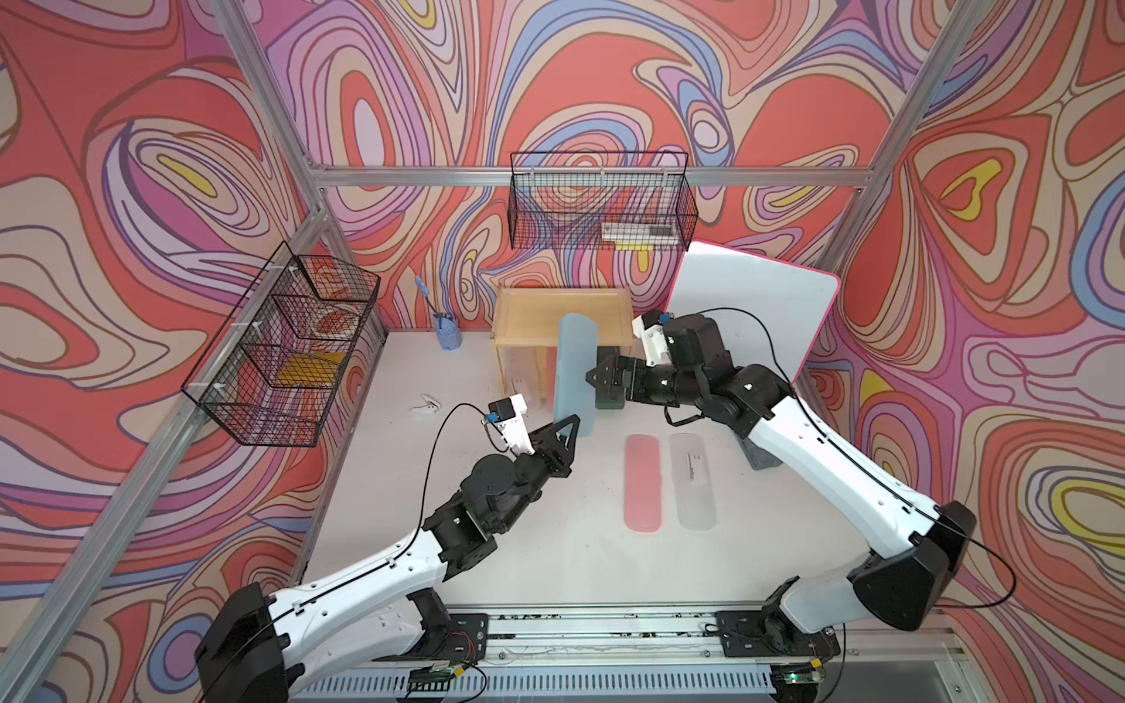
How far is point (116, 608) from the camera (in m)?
0.53
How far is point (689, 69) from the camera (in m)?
0.80
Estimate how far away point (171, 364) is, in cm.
60.9
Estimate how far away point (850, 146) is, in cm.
89.4
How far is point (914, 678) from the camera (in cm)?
71.2
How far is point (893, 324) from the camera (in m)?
0.88
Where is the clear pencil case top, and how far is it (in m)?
(694, 491), 0.924 m
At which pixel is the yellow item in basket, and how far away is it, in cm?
(313, 371), 73.2 cm
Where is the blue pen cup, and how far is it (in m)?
(449, 328), 1.130 m
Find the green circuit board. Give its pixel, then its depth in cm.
(437, 676), 71.4 cm
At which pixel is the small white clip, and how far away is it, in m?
(428, 410), 1.041 m
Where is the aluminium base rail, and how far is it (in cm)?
(449, 652), 72.8 cm
